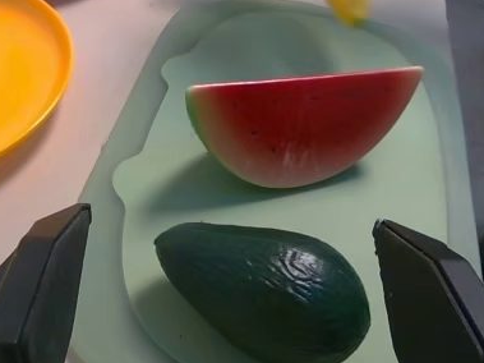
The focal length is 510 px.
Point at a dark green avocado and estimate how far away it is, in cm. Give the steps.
Pixel: (276, 290)
Opposite edges: (159, 235), (363, 337)
Size in pixels = √((363 − 159)² + (337 − 235)²) = 228 px
Real size ≈ 9.3 cm
Distance = focal length × real size ÷ size in pixels = 510 × 9.3 ÷ 228 = 20.8 cm
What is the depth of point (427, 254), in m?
0.10
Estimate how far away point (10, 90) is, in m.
0.32
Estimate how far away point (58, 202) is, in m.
0.28
